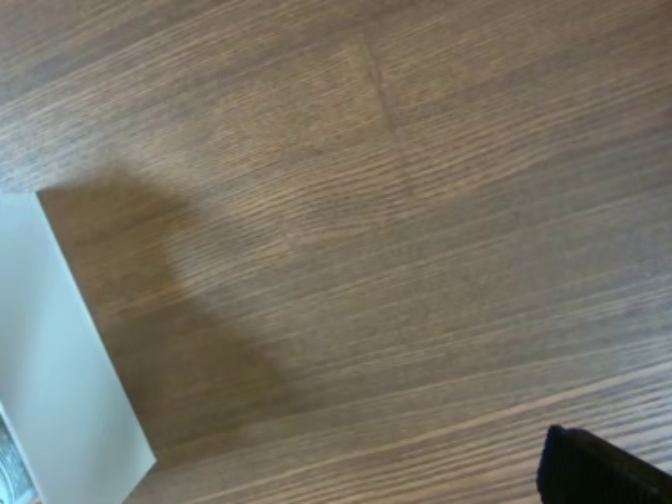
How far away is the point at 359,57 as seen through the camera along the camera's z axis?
325mm

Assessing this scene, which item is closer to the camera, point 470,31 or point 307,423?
point 470,31

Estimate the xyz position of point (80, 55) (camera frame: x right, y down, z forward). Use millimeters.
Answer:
(-154, -119, 337)

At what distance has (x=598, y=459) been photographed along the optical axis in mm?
87

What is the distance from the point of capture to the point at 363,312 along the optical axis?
34.0 centimetres

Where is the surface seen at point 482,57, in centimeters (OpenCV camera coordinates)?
(7.7, -10.4, 32.1)

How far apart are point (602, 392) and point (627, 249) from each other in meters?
0.078

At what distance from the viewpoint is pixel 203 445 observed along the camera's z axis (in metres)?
0.356

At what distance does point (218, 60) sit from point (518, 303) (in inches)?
8.52

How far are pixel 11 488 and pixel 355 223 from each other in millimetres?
218

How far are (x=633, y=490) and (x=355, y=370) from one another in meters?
0.268

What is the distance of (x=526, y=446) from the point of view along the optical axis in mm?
341

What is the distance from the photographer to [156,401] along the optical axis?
0.355m

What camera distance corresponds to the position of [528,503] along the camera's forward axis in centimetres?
34.5

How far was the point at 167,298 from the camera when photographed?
0.348 m

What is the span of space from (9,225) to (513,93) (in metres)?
0.285

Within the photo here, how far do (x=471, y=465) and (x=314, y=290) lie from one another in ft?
0.434

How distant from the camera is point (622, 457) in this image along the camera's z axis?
8.5cm

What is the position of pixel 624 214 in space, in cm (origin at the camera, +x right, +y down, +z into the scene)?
(15.0, -2.0, 32.4)

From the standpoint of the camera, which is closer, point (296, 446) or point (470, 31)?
point (470, 31)
